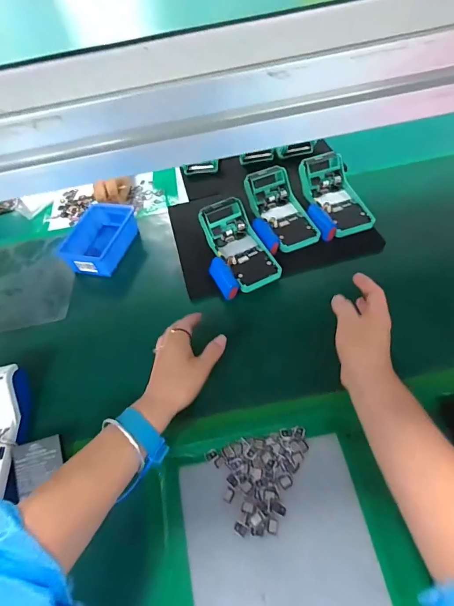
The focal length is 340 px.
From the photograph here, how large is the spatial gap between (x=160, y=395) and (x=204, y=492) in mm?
128

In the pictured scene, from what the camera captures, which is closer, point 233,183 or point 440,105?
point 440,105

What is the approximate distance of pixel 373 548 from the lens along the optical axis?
14.10 inches

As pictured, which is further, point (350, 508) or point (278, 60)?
point (350, 508)

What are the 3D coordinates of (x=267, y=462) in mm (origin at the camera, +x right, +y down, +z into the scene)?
(49, 192, 417)

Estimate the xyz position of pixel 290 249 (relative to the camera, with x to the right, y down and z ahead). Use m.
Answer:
(0.107, -0.090, 0.586)

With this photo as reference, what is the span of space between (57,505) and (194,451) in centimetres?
17.0

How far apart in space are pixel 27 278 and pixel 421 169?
2.776ft

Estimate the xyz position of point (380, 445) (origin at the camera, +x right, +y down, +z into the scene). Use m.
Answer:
(0.149, 0.138, 0.334)

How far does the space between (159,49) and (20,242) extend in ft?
2.300

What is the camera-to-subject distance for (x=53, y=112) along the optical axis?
0.531 ft

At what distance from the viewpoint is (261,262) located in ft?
1.878

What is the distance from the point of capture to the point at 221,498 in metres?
0.398

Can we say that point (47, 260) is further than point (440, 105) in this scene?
Yes

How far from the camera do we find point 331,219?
0.593 meters

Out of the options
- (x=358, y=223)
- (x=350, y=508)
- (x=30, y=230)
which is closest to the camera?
(x=350, y=508)

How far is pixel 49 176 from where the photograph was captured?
0.615 ft

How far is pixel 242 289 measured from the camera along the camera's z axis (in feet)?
1.776

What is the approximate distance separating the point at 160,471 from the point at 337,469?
0.212 metres

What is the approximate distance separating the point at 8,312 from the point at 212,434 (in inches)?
17.64

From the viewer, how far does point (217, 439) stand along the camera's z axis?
1.455 feet

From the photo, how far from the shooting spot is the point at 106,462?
0.339m

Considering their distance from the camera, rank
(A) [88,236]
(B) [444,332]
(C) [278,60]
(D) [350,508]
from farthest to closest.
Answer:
(A) [88,236], (B) [444,332], (D) [350,508], (C) [278,60]
